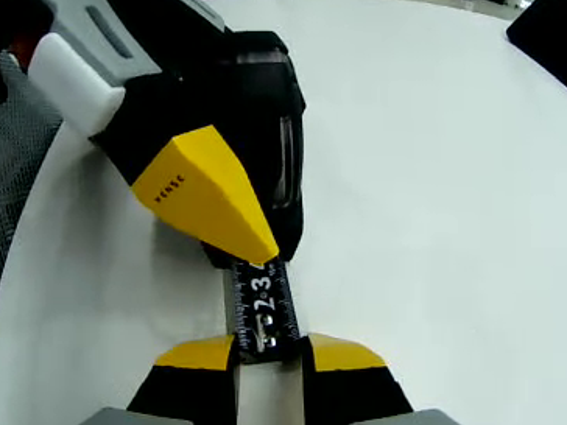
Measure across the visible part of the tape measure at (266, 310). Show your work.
Actual size ≈ 2.3 cm
Edge pixels: (233, 314), (294, 307)
Size in the image = √((294 - 233)² + (314 - 307)²) = 61 px
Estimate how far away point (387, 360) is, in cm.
11.5
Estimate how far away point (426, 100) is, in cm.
24.0
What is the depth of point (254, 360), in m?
0.110
